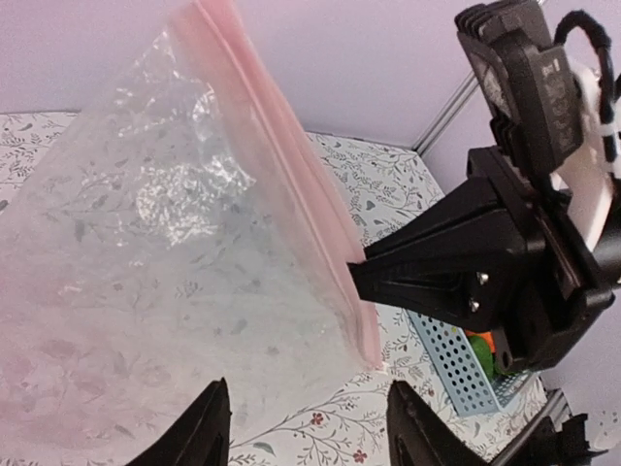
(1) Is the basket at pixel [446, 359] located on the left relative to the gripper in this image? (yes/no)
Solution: No
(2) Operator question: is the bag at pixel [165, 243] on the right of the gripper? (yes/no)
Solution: No
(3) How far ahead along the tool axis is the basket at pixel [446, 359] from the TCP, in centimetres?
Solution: 24.3 centimetres
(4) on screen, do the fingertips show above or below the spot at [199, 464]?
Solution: Above
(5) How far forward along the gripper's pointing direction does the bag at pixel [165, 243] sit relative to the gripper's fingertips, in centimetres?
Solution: 28.6 centimetres
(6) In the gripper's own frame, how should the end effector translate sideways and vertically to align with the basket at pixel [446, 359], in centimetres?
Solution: 20.0 centimetres right, then 26.7 centimetres down
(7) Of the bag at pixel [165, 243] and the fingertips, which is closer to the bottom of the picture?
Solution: The fingertips
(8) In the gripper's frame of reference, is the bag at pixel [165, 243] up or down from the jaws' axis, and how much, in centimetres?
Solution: 9.8 centimetres down
